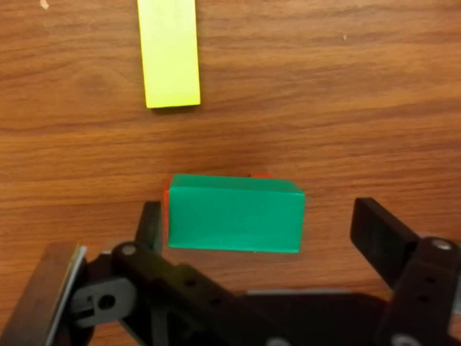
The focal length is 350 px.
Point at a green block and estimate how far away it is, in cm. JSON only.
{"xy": [234, 213], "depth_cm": 15.8}
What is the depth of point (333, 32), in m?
0.196
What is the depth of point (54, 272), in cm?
10.1
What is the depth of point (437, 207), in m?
0.216
